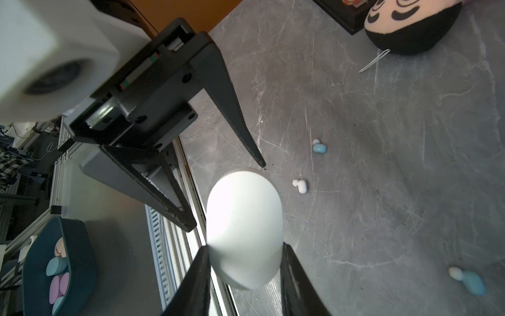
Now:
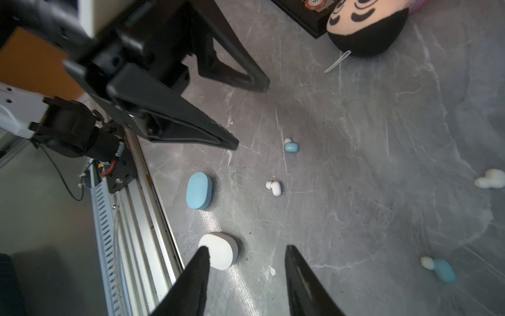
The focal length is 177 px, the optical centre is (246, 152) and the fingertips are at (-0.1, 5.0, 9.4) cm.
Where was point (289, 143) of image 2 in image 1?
[317, 144]
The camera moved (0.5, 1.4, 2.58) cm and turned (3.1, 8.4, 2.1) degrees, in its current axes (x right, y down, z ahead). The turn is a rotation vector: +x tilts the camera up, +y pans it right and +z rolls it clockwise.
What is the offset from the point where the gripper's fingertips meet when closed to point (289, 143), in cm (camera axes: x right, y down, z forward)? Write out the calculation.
Match in image 1: (317, 144)
Lens distortion: small
With the camera's turn undone = (317, 144) rotated by (-3.1, -8.4, -2.1) degrees = (288, 152)
Disparity in y = 152 - 143 = 9 px, too small to triangulate
Depth by eye ≈ 29.4 cm
Right of the camera ≈ 7.0 cm
Down from the camera ≈ -1.4 cm
From the fingertips = (right, down, depth) - fingertips = (7.0, -1.4, 29.4) - (-0.1, 5.0, 9.4) = (7.1, -6.4, 20.0) cm
Between the fingers? no
